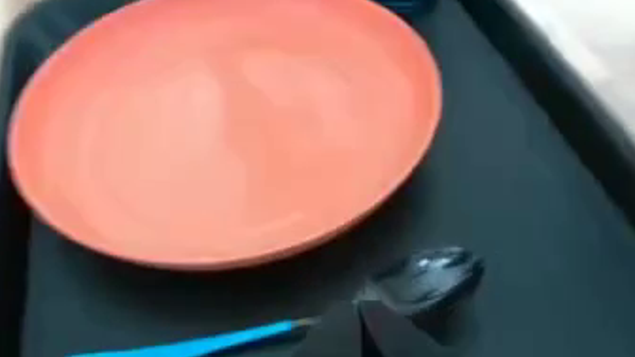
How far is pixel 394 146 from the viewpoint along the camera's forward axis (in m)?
0.346

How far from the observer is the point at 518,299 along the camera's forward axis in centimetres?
29.5

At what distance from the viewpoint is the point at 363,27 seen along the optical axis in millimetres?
388

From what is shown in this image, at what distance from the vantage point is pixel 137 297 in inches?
12.09

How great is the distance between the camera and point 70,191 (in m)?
0.322

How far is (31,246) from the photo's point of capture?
33.2 centimetres

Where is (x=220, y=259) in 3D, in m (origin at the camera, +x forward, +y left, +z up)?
(0.286, 0.046, -0.039)

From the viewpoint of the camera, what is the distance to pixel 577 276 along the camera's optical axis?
0.992 feet

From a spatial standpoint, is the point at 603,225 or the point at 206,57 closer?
the point at 603,225

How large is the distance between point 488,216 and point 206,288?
15.3cm

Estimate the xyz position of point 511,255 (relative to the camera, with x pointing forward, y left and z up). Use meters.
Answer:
(0.312, -0.098, -0.040)

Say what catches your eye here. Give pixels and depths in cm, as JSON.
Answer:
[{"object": "spoon", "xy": [182, 354], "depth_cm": 28.3}]

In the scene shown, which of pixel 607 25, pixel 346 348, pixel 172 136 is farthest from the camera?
pixel 607 25

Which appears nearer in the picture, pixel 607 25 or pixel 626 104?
pixel 626 104

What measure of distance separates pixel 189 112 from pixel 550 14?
0.876ft

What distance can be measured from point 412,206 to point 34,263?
20.8cm

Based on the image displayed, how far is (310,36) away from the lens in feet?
1.323

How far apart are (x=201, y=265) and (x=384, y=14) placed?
0.195m
